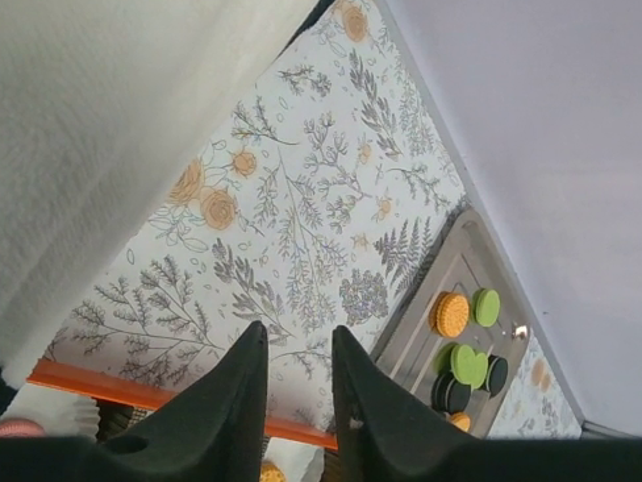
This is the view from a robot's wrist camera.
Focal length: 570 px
Does the end effector need a leftward or rightward shift to align with the orange cookie near <276, 477>?
=> Relative to my fingers, the orange cookie near <276, 477> is on my left.
In gripper-forward terms, how far away is the orange cookie near <276, 477> from the tips?
=> The along-axis distance from the fingertips to the orange cookie near <276, 477> works out to 0.073 m.
